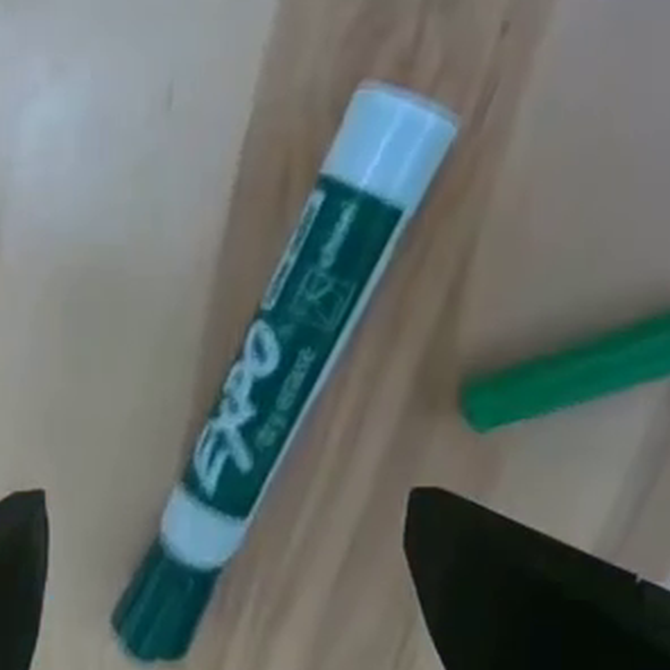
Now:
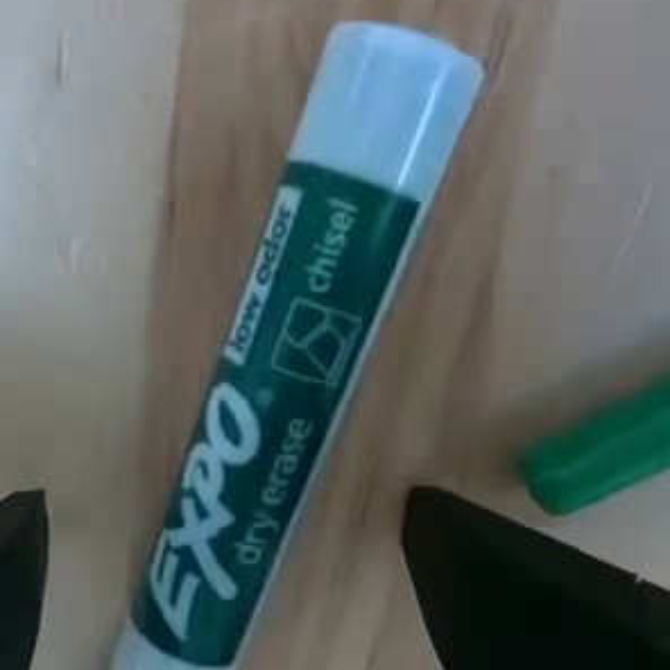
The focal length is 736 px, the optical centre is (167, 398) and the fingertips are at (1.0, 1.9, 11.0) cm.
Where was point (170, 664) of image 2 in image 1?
[202, 514]
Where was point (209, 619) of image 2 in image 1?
[232, 484]
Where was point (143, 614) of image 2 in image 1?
[188, 477]
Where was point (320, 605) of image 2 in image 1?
[320, 490]
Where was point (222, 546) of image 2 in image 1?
[247, 432]
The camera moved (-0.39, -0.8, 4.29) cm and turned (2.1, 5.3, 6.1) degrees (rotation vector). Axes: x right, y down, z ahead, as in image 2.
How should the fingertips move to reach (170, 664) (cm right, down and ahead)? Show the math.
Match in image 1: (202, 514)
Lens distortion: small
Without the rotation = (202, 514) rotated by (-2.1, -5.3, -6.1) degrees = (148, 541)
Disparity in y = 541 − 664 = -123 px
Pixels from centre = 541 − 398 = 143 px
Depth = (focal length × move down − pixels from centre × move ahead) / disparity = (736 × (-0.8) − 143 × 4.29) / (-123) = (-588.8 − 613.47) / (-123) = -1202.27 / (-123) = 9.8 cm
Right of the camera = (x − centre x) × depth / focal length = (170 − 167) × 9.8 / 736 = 0.0 cm
Down from the camera = (y − centre y) × depth / focal length = (664 − 398) × 9.8 / 736 = 3.5 cm
Offset = (right, down, depth) − fingertips = (0.0, 3.5, 9.8) − (1.0, 1.9, 11.0) = (-1.0, 1.6, -1.2) cm
Between the fingers? maybe
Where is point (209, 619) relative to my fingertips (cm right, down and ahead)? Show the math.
Match in image 1: (232, 484)
Lens distortion: small
Without the rotation = (232, 484) rotated by (-2.1, -5.3, -6.1) degrees = (174, 507)
Disparity in y = 507 − 619 = -112 px
Pixels from centre = 507 − 398 = 109 px
Depth = (focal length × move down − pixels from centre × move ahead) / disparity = (736 × (-0.8) − 109 × 4.29) / (-112) = (-588.8 − 467.61) / (-112) = -1056.41 / (-112) = 9.4 cm
Right of the camera = (x − centre x) × depth / focal length = (209 − 167) × 9.4 / 736 = 0.5 cm
Down from the camera = (y − centre y) × depth / focal length = (619 − 398) × 9.4 / 736 = 2.8 cm
Offset = (right, down, depth) − fingertips = (0.5, 2.8, 9.4) − (1.0, 1.9, 11.0) = (-0.5, 0.9, -1.6) cm
Between the fingers? yes
